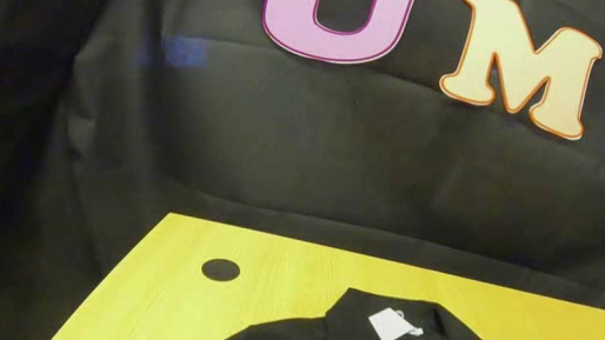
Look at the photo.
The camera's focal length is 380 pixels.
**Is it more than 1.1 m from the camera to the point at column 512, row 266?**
no

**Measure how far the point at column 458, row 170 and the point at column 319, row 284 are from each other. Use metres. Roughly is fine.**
0.40

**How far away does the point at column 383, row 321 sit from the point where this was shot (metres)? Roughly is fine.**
0.40

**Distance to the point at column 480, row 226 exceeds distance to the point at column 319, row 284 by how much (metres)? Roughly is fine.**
0.24

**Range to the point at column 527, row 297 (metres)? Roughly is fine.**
0.55

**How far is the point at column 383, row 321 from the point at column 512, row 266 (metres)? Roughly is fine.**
0.53

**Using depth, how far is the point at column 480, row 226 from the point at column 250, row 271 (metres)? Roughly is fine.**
0.52

